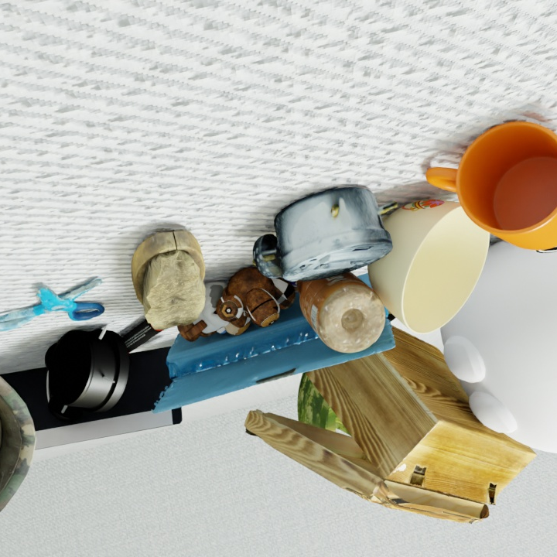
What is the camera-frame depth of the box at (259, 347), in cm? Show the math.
Edge pixels: (155, 402), (393, 338)
Actual size across the view ~ 24.2 cm
Apparent size = sqrt((393 - 155)**2 + (402 - 338)**2) = 246 px
Focal length ~ 710 px
Depth = focal length * actual size / apparent size = 710 * 24.2 / 246 = 69.8 cm
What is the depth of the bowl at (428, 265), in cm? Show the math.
Edge pixels: (428, 199), (428, 332)
Actual size across the view ~ 11.6 cm
Apparent size = 332 - 199 = 133 px
Depth = focal length * actual size / apparent size = 710 * 11.6 / 133 = 61.9 cm
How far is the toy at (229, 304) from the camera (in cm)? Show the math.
Edge pixels: (177, 326), (295, 290)
Actual size across the view ~ 12.0 cm
Apparent size = sqrt((295 - 177)**2 + (326 - 290)**2) = 123 px
Depth = focal length * actual size / apparent size = 710 * 12.0 / 123 = 69.3 cm
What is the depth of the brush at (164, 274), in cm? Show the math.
Edge pixels: (168, 229), (168, 328)
Actual size across the view ~ 8.2 cm
Apparent size = 328 - 229 = 99 px
Depth = focal length * actual size / apparent size = 710 * 8.2 / 99 = 58.8 cm
